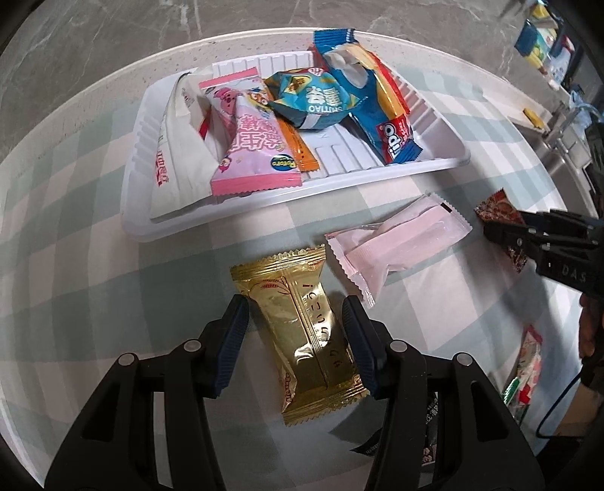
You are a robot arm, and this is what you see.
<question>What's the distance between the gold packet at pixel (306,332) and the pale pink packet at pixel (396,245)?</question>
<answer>7.0 cm</answer>
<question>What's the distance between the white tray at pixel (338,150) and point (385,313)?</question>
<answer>12.6 cm</answer>
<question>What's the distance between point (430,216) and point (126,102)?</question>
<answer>32.5 cm</answer>
